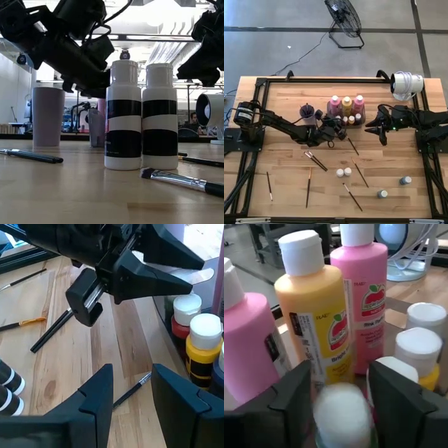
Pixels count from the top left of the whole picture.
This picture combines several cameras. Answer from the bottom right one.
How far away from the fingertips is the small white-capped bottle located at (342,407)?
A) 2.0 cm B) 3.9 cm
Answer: A
